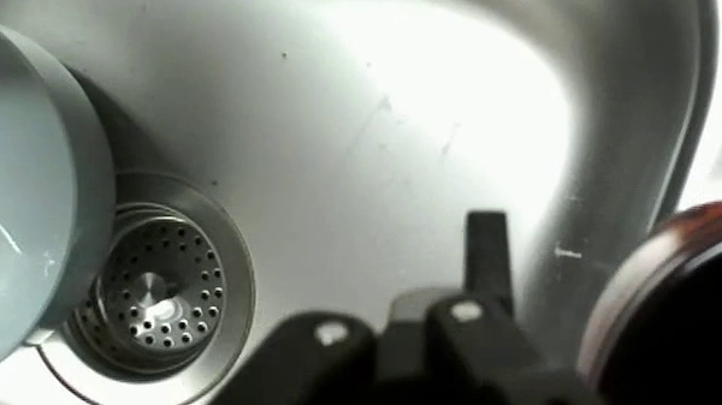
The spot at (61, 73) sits 42.0 centimetres from the camera.
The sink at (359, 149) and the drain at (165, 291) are 12.1 centimetres apart.
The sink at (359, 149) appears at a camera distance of 41.9 centimetres.
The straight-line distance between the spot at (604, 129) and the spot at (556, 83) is 3.2 centimetres.
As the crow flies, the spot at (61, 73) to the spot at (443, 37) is 17.5 centimetres.
